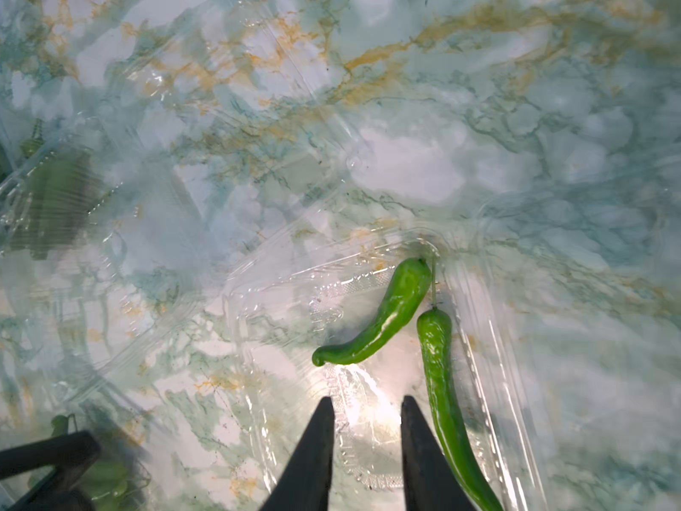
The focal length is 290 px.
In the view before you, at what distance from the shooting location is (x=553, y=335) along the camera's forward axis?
5.99 inches

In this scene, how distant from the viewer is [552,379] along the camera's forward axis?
15.3 centimetres

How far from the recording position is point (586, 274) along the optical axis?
0.477 feet

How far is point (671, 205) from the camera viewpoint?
0.13 m

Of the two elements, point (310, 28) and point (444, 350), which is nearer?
point (444, 350)

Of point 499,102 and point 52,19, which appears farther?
point 52,19

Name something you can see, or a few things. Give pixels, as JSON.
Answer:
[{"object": "open clear container", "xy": [333, 288]}]

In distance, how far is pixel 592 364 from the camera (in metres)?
0.15

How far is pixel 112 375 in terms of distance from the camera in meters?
0.30

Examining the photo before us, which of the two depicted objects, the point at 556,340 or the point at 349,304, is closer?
the point at 556,340

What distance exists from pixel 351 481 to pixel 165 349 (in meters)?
0.19

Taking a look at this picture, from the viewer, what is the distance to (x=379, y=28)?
0.18m

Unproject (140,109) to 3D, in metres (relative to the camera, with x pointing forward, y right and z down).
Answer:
(0.274, -0.185, -0.127)

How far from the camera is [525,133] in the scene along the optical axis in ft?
0.51

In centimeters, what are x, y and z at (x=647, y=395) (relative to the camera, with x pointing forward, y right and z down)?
(13.7, 15.6, 6.7)

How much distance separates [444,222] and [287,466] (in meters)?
0.14

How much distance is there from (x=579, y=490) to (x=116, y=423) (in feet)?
1.25

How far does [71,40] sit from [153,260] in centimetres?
24.0
